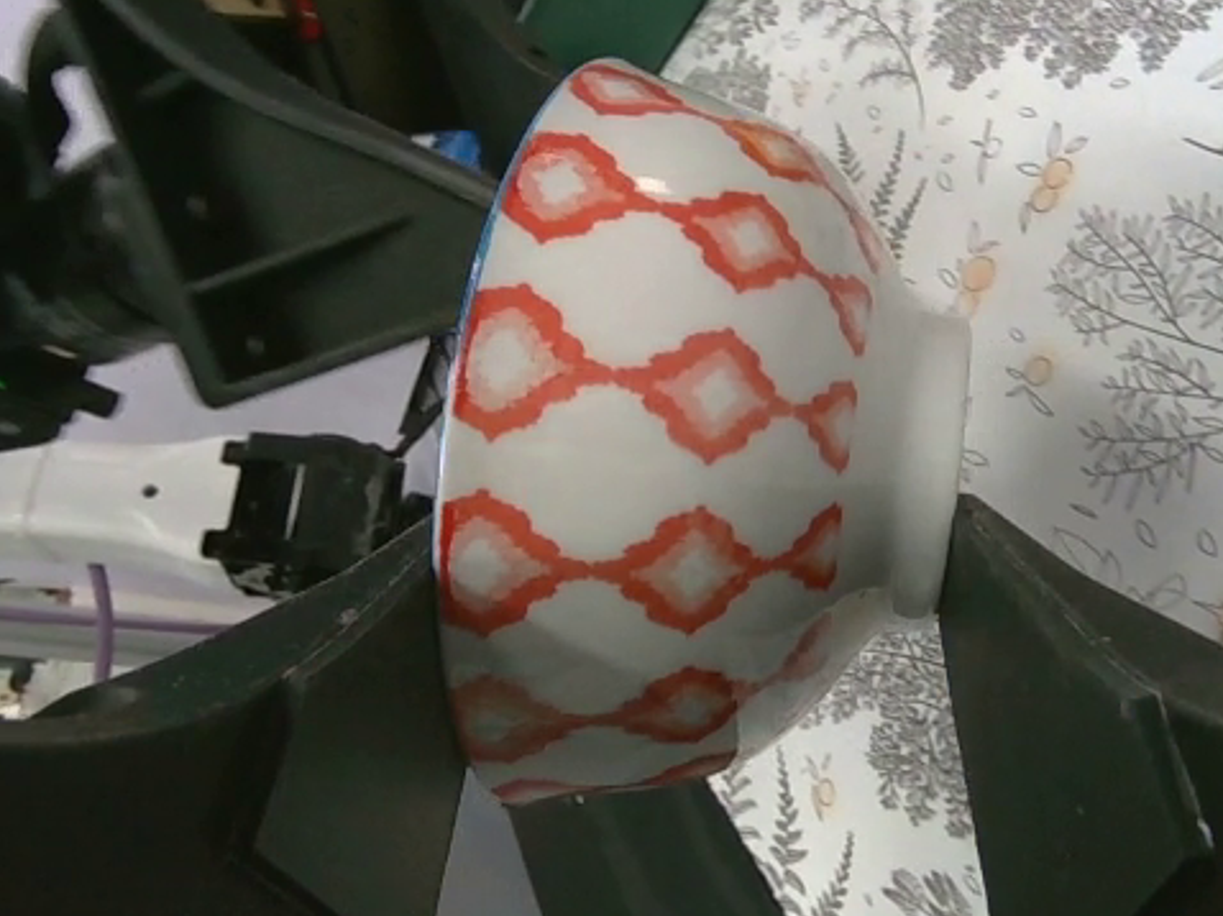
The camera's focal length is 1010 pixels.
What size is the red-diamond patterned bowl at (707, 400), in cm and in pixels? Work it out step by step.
Physical span ~ 9.1 cm
Edge pixels: (665, 782), (737, 111)
Apparent span = sqrt((737 - 665)**2 + (782 - 111)**2) = 675 px
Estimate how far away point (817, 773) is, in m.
0.30
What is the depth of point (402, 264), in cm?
19.2
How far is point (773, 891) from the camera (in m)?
0.31
